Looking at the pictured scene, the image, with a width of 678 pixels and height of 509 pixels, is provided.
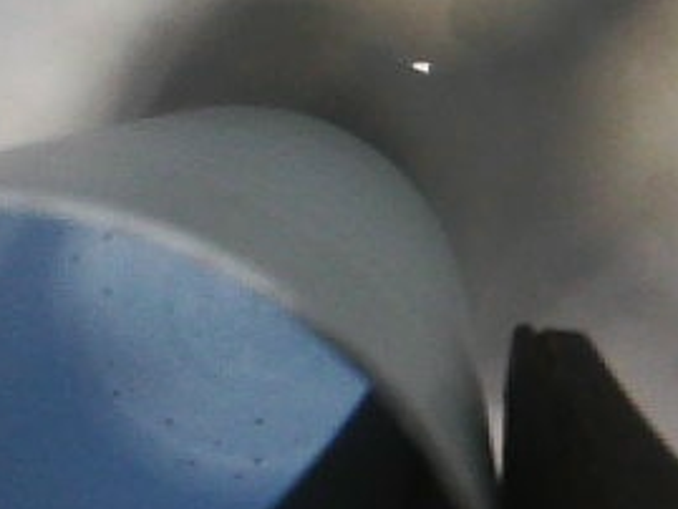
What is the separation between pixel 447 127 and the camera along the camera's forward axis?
167mm

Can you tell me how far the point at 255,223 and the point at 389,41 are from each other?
36 mm

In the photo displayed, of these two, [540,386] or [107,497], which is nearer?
[540,386]

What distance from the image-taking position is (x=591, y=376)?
110mm

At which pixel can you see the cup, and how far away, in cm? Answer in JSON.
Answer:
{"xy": [69, 396], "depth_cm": 18.6}

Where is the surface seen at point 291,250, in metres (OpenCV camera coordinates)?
(-0.005, 0.000, 0.139)

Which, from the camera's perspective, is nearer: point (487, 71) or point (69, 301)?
point (487, 71)

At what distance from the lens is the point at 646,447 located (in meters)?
0.096

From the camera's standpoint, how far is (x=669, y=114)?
16.3cm

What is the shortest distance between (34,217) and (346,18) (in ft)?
0.184

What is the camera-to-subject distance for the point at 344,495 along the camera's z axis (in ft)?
0.303

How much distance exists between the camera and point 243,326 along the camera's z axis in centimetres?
19.3

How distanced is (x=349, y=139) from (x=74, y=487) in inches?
2.33

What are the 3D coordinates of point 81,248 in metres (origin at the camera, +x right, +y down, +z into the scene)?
(-0.038, -0.001, 0.192)

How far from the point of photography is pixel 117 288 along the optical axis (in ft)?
0.636

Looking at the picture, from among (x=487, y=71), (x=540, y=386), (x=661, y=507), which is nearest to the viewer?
(x=661, y=507)

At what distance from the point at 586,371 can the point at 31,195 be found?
84mm

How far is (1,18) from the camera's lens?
17.2cm
